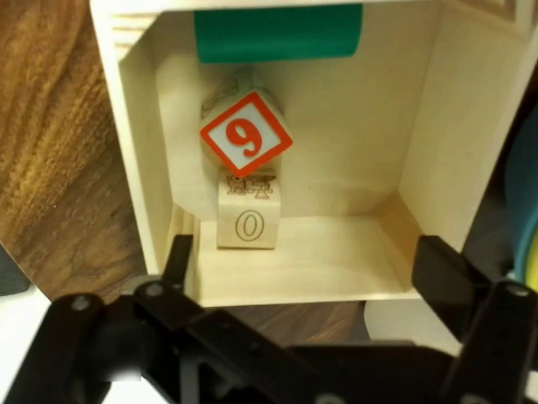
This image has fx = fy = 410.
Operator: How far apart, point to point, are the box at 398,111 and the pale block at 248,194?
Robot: roughly 84 millimeters
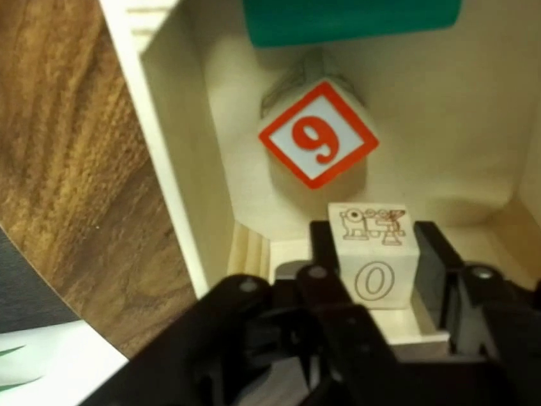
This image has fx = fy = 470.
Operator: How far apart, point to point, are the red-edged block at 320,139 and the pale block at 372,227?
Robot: roughly 36 millimeters
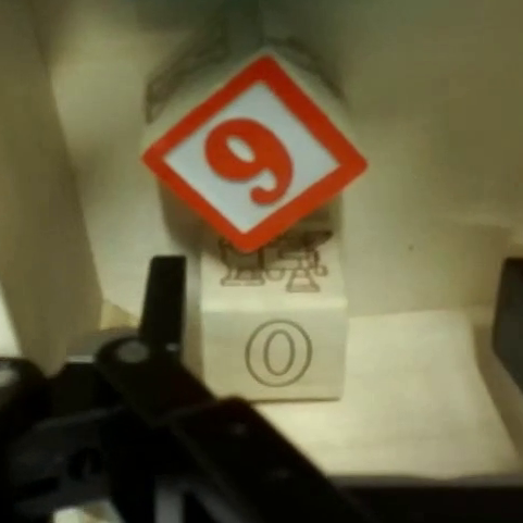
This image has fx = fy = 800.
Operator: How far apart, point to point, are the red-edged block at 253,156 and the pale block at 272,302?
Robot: roughly 36 millimeters
